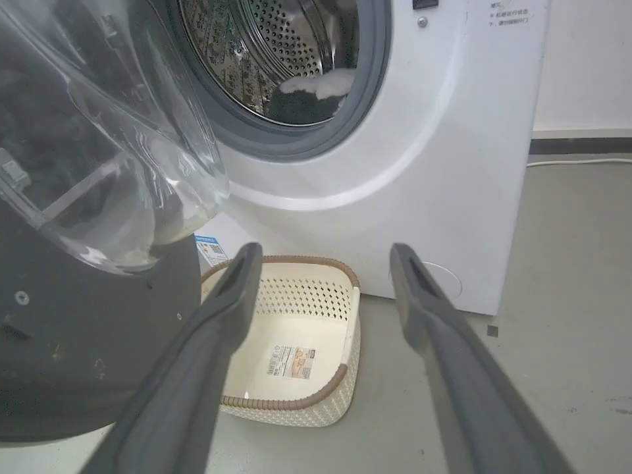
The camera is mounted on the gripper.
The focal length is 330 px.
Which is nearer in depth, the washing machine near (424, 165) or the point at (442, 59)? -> The point at (442, 59).
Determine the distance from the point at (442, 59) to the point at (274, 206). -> 327 mm.
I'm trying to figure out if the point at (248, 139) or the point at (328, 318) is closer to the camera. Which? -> The point at (248, 139).
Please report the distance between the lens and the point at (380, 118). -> 417 mm.
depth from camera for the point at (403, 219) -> 477 mm.
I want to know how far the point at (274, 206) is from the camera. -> 568 mm.
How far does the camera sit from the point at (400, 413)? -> 494 mm.
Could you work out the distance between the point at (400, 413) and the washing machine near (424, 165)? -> 381 mm.
